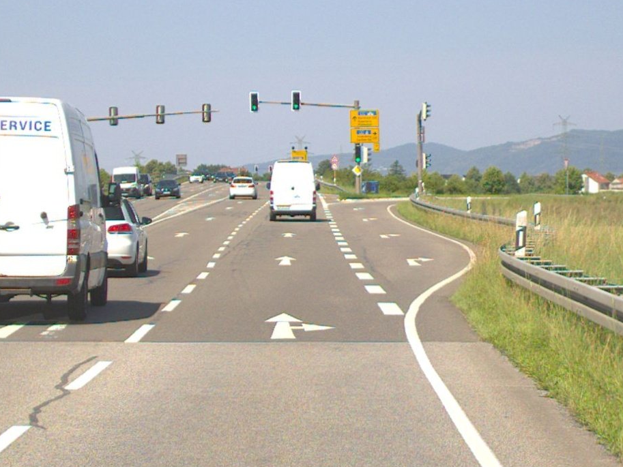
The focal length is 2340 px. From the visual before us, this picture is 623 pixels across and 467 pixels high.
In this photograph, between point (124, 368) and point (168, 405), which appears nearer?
point (168, 405)

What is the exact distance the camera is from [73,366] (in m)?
20.8

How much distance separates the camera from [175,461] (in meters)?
13.6

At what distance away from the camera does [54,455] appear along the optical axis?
13907mm

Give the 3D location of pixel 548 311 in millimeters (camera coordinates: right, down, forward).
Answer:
(2584, 849, 25498)

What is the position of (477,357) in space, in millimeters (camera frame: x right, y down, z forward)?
(1574, 1175, 22232)

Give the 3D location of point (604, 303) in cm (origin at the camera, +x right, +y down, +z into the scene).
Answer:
(259, 61, 2063)

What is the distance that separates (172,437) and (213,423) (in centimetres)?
99

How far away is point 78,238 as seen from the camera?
26261 millimetres

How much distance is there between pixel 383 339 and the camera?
24784 millimetres

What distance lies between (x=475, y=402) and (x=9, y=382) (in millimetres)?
3950

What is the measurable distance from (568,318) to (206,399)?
7.12 metres

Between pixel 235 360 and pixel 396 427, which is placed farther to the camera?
pixel 235 360

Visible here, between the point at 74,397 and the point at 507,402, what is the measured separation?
3.26 metres

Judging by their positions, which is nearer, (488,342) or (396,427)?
(396,427)

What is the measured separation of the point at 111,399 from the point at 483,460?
465 centimetres

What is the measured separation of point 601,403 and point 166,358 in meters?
6.13

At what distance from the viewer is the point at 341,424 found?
15892 mm

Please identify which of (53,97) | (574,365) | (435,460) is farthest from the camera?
(53,97)

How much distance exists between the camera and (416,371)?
20.3 m

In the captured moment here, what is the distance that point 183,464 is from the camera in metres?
13.5

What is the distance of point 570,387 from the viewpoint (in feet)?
59.2

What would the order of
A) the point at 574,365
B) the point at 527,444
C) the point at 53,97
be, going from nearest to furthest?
the point at 527,444
the point at 574,365
the point at 53,97
